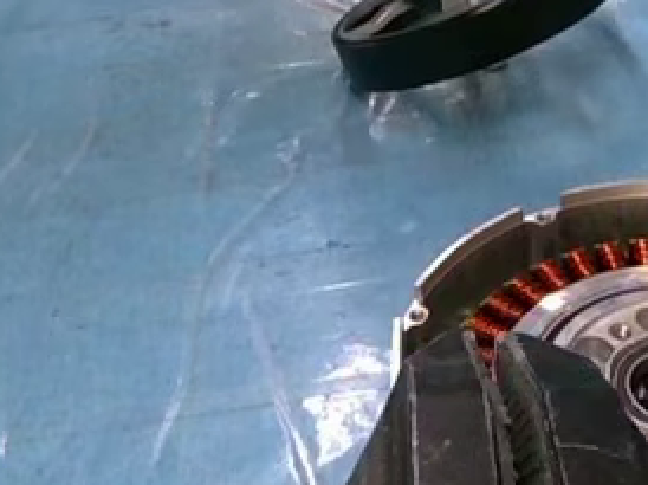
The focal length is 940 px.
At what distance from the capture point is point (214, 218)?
0.240m

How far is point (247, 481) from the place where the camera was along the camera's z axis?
17.8cm

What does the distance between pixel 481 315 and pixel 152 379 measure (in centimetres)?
7.5

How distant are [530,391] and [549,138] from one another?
177 millimetres

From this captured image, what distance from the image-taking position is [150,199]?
25.1cm

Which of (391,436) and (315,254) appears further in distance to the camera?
(315,254)

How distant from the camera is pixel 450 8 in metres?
0.247

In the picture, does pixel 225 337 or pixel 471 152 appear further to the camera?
pixel 471 152

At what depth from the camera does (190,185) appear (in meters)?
0.253

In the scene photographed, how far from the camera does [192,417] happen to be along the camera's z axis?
192 mm

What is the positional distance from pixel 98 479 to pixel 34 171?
0.380ft

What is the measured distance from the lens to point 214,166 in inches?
10.16

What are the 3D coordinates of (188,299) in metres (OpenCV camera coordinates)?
(-0.031, 0.013, 0.219)

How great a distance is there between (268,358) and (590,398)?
12.8 centimetres

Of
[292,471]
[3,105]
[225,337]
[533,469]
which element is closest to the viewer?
[533,469]

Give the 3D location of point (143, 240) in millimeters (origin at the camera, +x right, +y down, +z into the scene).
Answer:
(-45, 0, 239)

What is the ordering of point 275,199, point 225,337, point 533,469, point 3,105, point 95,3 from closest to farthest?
point 533,469
point 225,337
point 275,199
point 3,105
point 95,3

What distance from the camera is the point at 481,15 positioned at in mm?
237

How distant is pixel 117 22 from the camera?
0.332m

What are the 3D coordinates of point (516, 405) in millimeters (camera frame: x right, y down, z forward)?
(17, 14, 80)

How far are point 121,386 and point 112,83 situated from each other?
130mm

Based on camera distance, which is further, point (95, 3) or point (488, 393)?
point (95, 3)

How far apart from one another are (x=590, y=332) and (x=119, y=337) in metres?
0.107
